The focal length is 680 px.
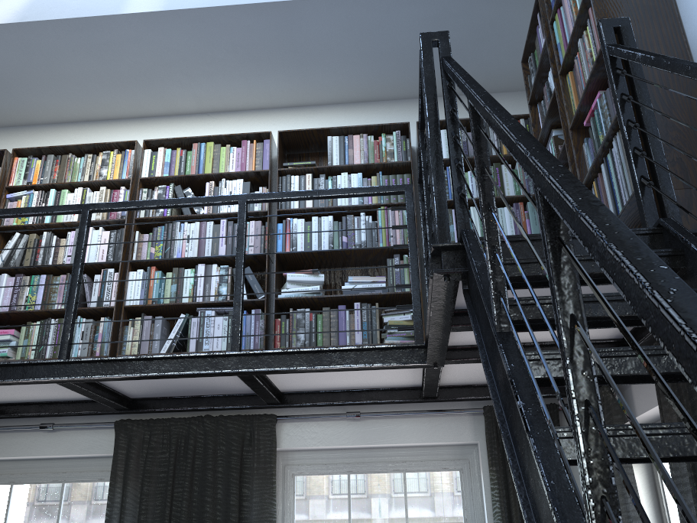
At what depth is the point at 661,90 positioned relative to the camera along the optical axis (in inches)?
88.9

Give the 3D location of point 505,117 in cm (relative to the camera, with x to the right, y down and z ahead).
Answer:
(29, -26, 122)

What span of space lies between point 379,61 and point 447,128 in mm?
2282

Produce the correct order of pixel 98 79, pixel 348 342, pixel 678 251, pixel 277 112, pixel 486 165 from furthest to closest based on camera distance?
pixel 277 112 > pixel 98 79 > pixel 348 342 > pixel 678 251 > pixel 486 165

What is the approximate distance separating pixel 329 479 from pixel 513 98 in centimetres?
277

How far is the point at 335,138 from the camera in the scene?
4345 millimetres

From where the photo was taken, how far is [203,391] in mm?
3871

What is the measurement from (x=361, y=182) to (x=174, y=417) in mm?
1791

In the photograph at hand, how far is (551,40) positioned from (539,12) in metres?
0.29

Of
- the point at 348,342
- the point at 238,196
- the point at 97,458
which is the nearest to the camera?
the point at 238,196

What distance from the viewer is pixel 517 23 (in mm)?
4018

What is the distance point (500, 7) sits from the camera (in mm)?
3886

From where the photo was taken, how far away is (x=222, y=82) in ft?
14.7

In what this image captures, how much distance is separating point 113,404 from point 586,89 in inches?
116

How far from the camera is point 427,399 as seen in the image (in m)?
3.86

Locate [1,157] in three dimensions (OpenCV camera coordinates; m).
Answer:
(-2.37, -0.71, 4.58)

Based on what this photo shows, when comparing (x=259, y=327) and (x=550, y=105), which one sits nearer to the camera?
(x=550, y=105)

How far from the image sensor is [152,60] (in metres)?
4.26

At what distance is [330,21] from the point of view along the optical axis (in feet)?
13.0

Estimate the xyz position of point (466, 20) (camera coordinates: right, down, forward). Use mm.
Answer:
(707, -1443, 3981)

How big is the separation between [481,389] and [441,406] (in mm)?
249

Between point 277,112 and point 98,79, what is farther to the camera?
point 277,112

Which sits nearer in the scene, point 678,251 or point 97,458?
point 678,251
